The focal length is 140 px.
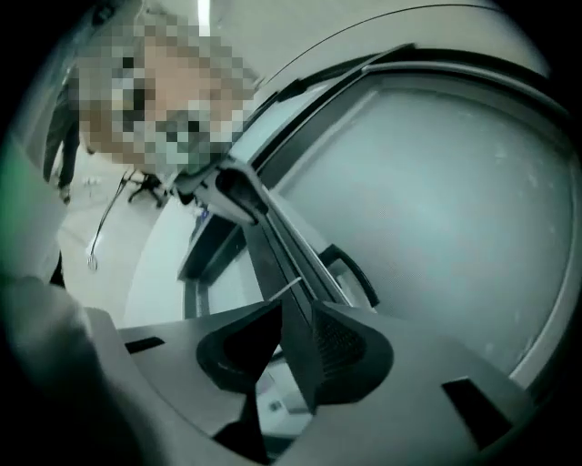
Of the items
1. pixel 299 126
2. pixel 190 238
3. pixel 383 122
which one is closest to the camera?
pixel 383 122

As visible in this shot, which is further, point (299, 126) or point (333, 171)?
point (299, 126)

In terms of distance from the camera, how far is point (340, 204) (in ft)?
1.019

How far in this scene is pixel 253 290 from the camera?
1.561 ft

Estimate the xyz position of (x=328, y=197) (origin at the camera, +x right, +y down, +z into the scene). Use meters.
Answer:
(0.089, -0.097, 0.341)

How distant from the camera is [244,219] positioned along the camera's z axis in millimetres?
196

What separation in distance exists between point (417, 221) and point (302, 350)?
0.282m

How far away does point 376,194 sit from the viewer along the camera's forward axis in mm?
261

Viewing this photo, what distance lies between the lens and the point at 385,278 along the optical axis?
7.80 inches

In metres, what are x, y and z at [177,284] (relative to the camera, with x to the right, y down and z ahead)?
(-0.668, 0.287, 0.624)

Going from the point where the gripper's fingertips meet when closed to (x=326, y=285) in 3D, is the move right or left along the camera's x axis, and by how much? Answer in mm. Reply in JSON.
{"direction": "right", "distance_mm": 55}

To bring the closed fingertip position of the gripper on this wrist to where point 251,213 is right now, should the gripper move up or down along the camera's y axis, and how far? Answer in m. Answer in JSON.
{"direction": "up", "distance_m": 0.085}

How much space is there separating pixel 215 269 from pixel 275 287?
58.7 centimetres

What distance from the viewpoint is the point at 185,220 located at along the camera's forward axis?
0.999 metres

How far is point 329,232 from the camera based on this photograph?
0.301 metres

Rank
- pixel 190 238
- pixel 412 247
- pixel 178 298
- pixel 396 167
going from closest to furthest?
1. pixel 412 247
2. pixel 396 167
3. pixel 178 298
4. pixel 190 238

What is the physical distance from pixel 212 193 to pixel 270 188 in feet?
1.200

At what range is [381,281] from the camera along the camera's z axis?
19.9 centimetres

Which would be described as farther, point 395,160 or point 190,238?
point 190,238

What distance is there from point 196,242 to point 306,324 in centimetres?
61.4

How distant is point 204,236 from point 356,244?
24.04 inches

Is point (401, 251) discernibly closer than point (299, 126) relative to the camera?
Yes

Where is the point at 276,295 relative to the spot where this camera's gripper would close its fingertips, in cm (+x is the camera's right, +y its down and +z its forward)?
(-2.3, 5.4, 12.2)

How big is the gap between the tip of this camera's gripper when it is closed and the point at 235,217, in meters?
0.140

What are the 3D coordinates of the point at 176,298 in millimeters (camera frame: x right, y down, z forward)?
(-629, 346, 564)

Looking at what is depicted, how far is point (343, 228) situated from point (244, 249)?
17.67 inches

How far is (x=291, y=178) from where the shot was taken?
0.474 meters
